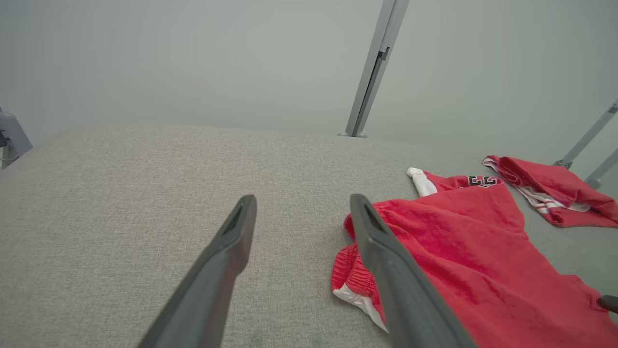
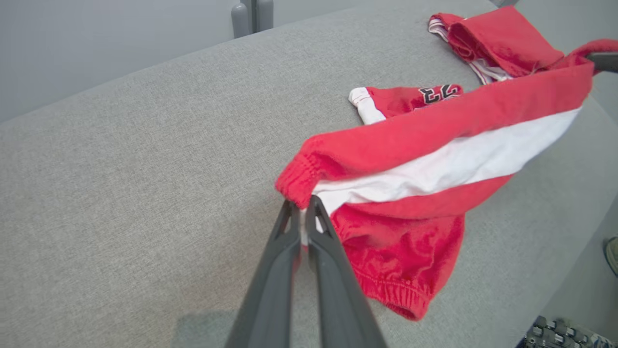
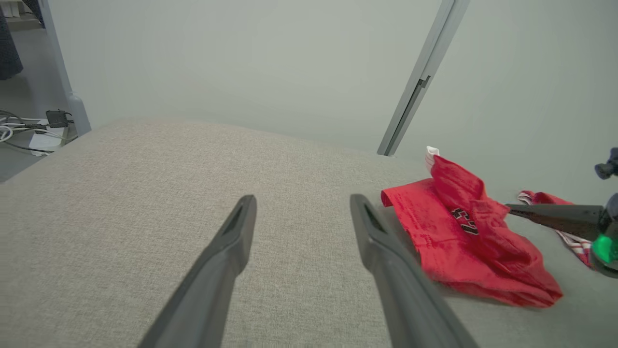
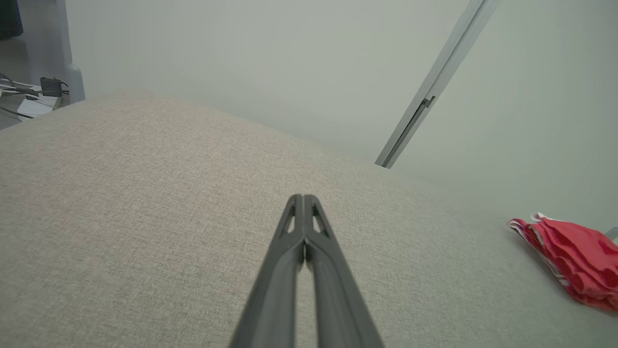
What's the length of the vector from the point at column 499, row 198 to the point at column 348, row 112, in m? ~0.674 meters
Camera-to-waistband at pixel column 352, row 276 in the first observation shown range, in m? ~0.198 meters
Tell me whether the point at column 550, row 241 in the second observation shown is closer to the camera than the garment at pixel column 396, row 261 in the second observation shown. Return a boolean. False
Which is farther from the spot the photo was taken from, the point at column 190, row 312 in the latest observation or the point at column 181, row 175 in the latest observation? The point at column 181, row 175 in the latest observation
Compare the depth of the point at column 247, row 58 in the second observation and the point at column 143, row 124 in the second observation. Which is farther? The point at column 247, row 58 in the second observation
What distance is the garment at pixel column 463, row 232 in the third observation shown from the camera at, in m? ~0.248 meters
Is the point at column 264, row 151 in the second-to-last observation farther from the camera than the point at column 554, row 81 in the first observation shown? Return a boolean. False
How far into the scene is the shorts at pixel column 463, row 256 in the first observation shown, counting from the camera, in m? ~0.230 meters
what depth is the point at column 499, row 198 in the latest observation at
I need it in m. ~0.875 meters
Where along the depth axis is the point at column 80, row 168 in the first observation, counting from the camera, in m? ~0.299 meters
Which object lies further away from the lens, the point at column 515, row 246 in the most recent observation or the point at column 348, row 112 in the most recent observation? The point at column 348, row 112 in the most recent observation
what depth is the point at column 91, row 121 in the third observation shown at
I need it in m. ~0.752 meters
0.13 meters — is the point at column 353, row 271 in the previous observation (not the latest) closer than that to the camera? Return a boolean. False
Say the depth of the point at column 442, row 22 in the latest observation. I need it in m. ~0.604 meters
